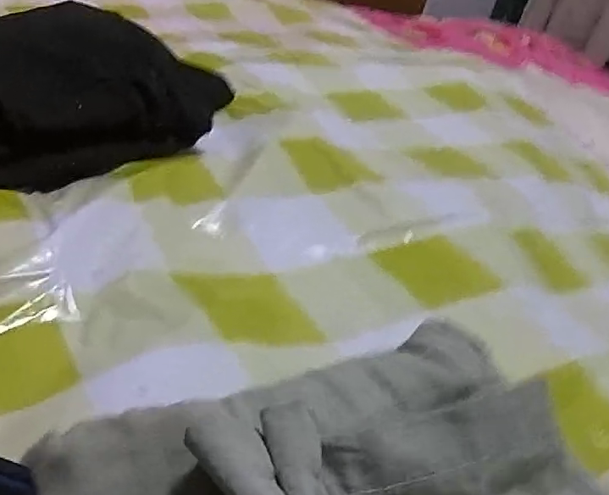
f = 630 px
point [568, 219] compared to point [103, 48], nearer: Point [103, 48]
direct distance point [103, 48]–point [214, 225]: 17.3 centimetres
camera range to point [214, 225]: 31.2 centimetres
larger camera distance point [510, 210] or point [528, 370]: Point [510, 210]
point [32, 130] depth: 30.7 centimetres
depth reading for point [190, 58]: 54.1 centimetres
